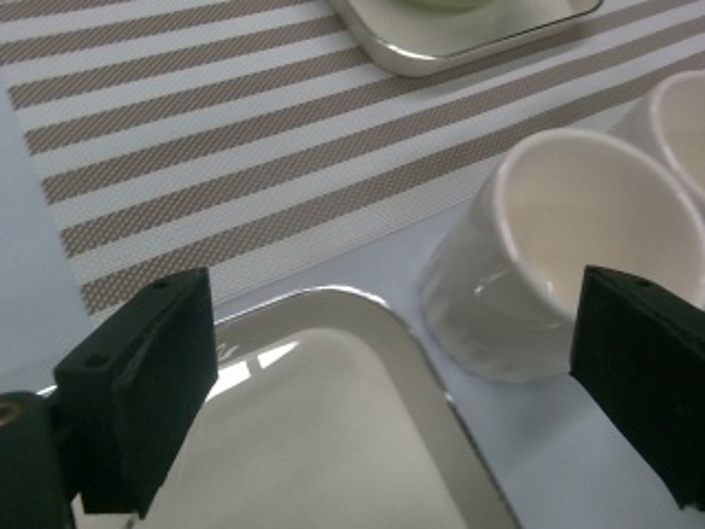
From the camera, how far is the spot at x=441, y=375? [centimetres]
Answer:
17.1 cm.
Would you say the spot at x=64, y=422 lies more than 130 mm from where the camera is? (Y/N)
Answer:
N.
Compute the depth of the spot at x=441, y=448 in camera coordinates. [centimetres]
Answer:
15.4 cm.
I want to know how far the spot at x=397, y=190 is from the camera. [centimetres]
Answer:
20.0 cm.
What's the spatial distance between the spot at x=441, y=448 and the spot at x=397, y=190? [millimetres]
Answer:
102 mm.
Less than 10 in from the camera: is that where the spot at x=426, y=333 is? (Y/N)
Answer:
Y.
